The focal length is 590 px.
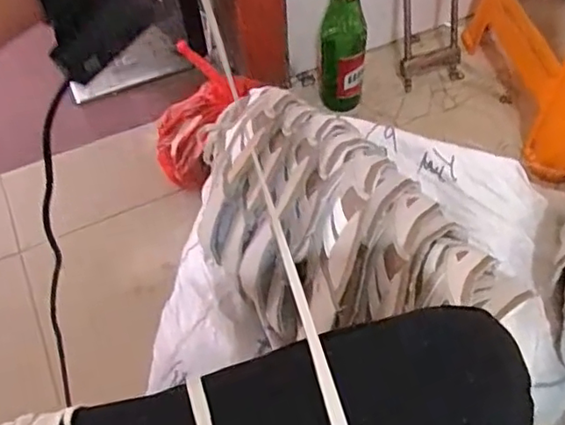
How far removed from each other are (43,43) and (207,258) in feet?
1.421

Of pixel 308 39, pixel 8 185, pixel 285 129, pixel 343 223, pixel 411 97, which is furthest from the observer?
pixel 308 39

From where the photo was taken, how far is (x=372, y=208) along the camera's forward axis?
0.600 metres

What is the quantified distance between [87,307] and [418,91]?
0.623 meters

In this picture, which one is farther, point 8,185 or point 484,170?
point 8,185

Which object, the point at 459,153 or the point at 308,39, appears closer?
the point at 459,153

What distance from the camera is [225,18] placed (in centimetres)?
104.6

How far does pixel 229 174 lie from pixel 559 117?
0.519 m

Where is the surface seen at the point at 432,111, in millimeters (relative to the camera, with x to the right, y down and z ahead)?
(255, -173, 973)

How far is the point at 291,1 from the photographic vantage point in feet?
3.404

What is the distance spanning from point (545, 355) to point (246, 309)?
34.1 centimetres

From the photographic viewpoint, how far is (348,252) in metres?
0.602

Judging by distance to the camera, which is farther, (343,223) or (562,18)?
(562,18)

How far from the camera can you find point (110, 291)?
0.833 metres

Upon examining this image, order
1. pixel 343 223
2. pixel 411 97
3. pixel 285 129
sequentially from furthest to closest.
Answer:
pixel 411 97, pixel 285 129, pixel 343 223

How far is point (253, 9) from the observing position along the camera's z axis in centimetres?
103.0

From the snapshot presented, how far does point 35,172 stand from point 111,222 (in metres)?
0.120

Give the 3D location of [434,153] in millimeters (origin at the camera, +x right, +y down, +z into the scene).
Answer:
(197, -77, 740)

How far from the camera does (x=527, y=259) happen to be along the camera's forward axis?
702mm

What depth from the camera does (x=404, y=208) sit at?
604mm

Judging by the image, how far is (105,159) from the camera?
35.47 inches

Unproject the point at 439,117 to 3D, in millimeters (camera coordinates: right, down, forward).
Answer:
(269, -163, 973)

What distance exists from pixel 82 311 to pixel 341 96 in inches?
19.29
